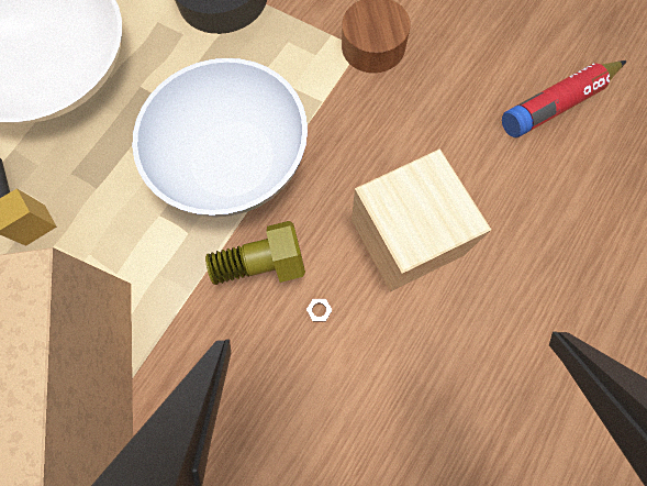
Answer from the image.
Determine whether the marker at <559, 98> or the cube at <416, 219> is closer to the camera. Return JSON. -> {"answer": "cube"}
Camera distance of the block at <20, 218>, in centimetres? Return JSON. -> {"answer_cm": 26.0}
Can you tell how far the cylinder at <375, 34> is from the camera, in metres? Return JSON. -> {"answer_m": 0.298}
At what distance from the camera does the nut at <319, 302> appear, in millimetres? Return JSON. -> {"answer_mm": 263}
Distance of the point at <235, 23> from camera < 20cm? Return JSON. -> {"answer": false}
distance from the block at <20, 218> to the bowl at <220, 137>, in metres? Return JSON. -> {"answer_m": 0.130}
